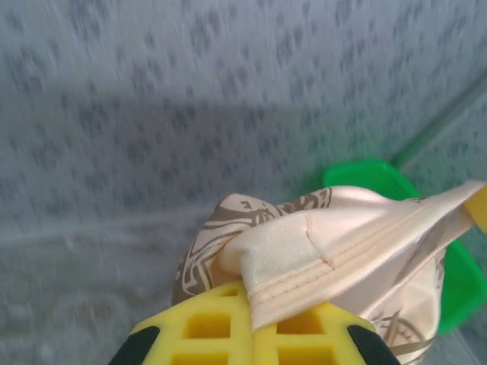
Is the pale stitched hem near x=335, y=258 on the left or right of the gripper as seen in the photo? Answer in a sentence. -> The side of the gripper that the pale stitched hem near x=335, y=258 is on is the right.
